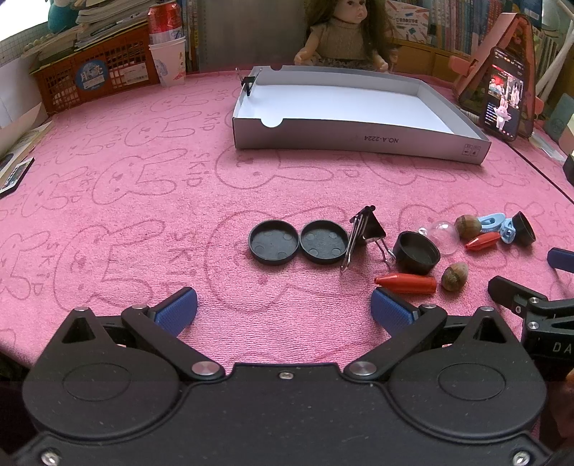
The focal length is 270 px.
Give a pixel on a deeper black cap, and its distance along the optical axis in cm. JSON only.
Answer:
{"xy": [415, 253], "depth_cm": 17.2}

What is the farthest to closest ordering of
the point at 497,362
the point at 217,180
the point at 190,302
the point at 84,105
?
the point at 84,105 → the point at 217,180 → the point at 190,302 → the point at 497,362

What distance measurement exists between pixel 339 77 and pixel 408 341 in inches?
17.45

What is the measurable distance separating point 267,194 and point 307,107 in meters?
0.187

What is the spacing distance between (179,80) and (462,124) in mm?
513

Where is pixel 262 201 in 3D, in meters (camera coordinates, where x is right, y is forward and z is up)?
(-0.019, 0.213, 0.020)

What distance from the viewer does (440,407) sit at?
4.1cm

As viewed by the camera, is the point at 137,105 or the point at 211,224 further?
the point at 137,105

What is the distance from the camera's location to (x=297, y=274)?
168 mm

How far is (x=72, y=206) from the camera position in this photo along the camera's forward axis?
0.211 metres

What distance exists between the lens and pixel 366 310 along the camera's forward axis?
0.496ft

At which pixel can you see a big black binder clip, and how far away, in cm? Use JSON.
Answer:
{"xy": [367, 231], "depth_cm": 15.5}

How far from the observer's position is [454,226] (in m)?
0.190

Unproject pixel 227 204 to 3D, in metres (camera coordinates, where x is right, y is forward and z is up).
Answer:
(-0.047, 0.210, 0.017)

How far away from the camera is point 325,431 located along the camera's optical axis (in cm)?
4.0

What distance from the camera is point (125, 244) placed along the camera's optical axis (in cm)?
18.1

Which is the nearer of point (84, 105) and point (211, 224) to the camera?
point (211, 224)

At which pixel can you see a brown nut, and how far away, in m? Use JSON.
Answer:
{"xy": [454, 276], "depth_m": 0.150}

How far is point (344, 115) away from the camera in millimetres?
325

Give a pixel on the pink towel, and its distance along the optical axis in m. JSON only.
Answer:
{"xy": [126, 222], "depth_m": 0.196}

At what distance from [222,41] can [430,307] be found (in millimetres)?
595
